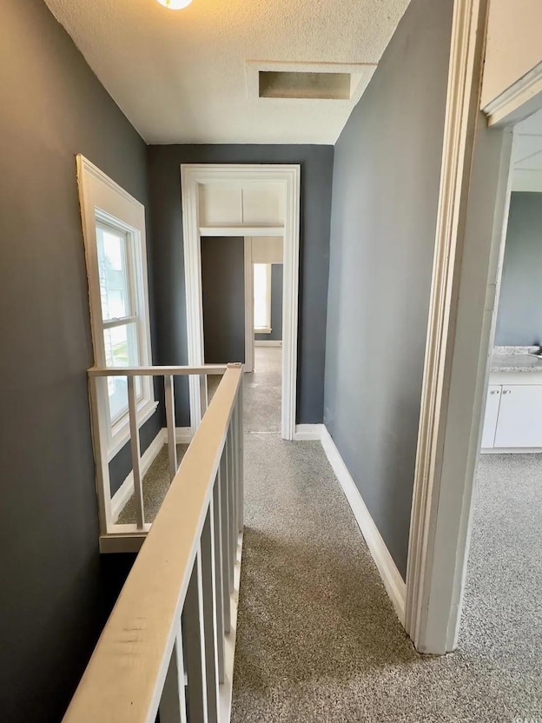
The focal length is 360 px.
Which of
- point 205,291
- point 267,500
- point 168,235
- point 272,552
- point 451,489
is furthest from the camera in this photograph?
point 205,291

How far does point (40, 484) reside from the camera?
1409 millimetres

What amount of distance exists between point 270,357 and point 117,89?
5.38m

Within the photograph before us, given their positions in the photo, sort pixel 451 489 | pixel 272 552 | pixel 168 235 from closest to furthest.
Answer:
pixel 451 489 → pixel 272 552 → pixel 168 235

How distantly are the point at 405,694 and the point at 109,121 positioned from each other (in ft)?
9.93

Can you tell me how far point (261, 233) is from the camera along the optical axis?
10.5ft

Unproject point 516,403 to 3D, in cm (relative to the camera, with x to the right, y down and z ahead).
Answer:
(199, 34, 291)

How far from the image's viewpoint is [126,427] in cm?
239

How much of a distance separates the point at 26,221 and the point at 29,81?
1.75 feet

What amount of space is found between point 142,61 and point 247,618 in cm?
265

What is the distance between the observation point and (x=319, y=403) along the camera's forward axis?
328cm

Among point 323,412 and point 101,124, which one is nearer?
point 101,124

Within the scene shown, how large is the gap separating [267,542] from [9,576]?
117cm

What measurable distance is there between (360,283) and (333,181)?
4.00 ft

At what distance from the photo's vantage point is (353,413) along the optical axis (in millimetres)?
2297

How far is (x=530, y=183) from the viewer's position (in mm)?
2890

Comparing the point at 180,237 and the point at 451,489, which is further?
the point at 180,237

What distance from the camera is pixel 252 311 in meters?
5.75

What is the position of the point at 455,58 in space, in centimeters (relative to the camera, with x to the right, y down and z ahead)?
(55, -90, 107)

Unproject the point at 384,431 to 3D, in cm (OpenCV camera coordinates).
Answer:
(55, 34, 175)

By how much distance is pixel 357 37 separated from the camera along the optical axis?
1.63 meters

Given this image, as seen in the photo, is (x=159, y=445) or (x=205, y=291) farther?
(x=205, y=291)

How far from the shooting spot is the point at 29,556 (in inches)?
52.7
